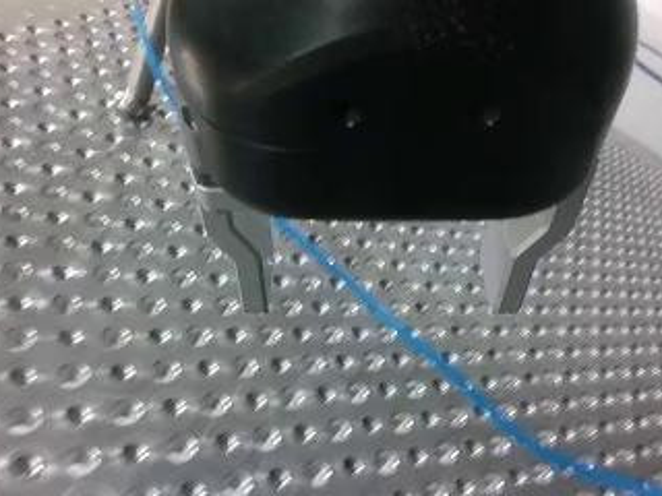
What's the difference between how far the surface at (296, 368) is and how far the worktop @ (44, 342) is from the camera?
Roughly 3.6 centimeters
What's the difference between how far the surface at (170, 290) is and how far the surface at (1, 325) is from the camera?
Roughly 4.1 centimeters
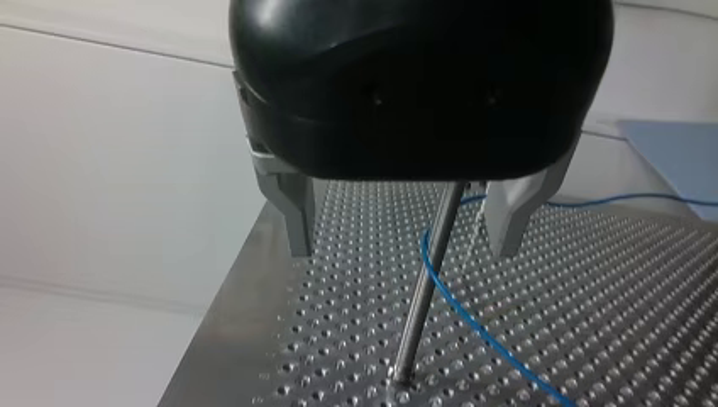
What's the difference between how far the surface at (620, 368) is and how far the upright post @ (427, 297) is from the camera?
Roughly 8.1 centimeters
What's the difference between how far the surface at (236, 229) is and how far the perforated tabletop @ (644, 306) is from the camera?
Roughly 82.9 centimeters
